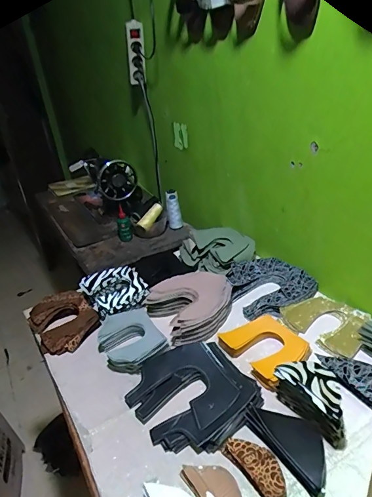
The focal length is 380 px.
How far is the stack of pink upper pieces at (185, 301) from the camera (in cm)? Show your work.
Edges: (145, 306), (231, 306)
Physical span ≈ 19.8 cm
Span in pixels = 231 − 145 = 86 px
Distance from the camera = focal length × physical span / span in pixels = 380 × 19.8 / 86 = 87.5 cm
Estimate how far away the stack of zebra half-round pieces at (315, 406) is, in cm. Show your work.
Edges: (274, 372), (345, 434)
Physical span ≈ 15.0 cm
Span in pixels = √((345 − 274)² + (434 − 372)²) = 94 px
Distance from the camera = focal length × physical span / span in pixels = 380 × 15.0 / 94 = 60.6 cm
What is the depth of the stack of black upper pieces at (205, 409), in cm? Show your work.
Edges: (231, 361), (152, 442)
Physical span ≈ 20.1 cm
Span in pixels = √((231 − 152)² + (442 − 361)²) = 113 px
Distance from the camera = focal length × physical span / span in pixels = 380 × 20.1 / 113 = 67.6 cm
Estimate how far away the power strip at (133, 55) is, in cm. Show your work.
Edges: (133, 19), (137, 85)
Physical span ≈ 21.0 cm
Span in pixels = √((137 − 133)² + (85 − 19)²) = 66 px
Distance from the camera = focal length × physical span / span in pixels = 380 × 21.0 / 66 = 120.9 cm
